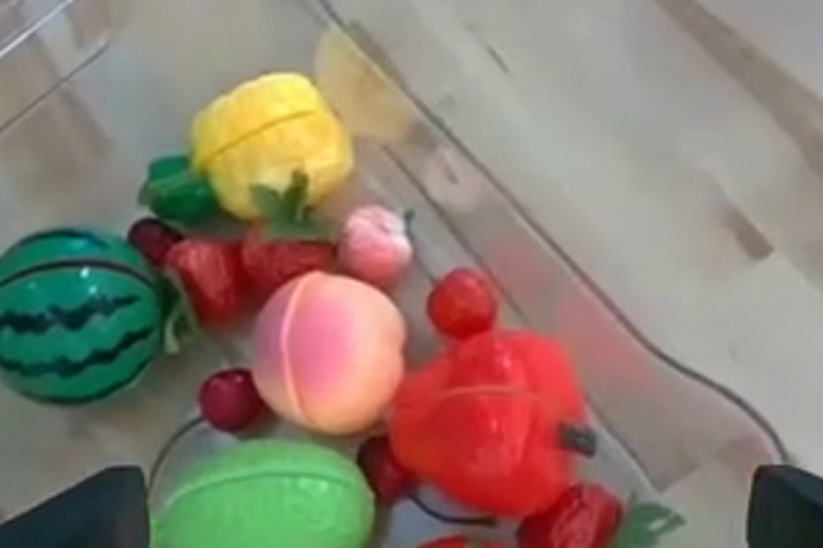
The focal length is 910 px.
Relative to the yellow fruit at pixel 270,142, tell me if the striped melon is right or left in the image.
Options: left | right
Answer:
left
For the striped melon to reach the green fruit at pixel 261,516, which vertical direction in the image does it need to move?
Options: down | up
Answer:
down
Fingers open to 5 inches. Is the striped melon too wide for them?
Options: Yes | No
Answer:
No
In comparison with the striped melon, is the green fruit at pixel 261,516 positioned left or right in the photo?
Options: right | left
Answer:
right
Which way in the image, up or down, should the robot move the yellow fruit at pixel 270,142 to put it at the striped melon?
Options: up | down
Answer:
down
